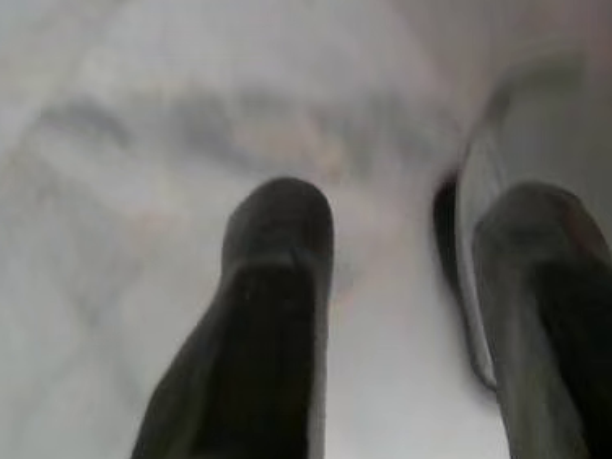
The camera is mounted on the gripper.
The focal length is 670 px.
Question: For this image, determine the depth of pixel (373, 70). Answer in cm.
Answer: 56.3

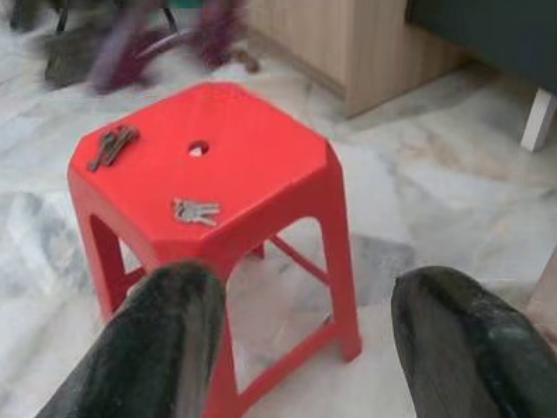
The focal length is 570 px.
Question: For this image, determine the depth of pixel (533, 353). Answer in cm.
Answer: 6.6

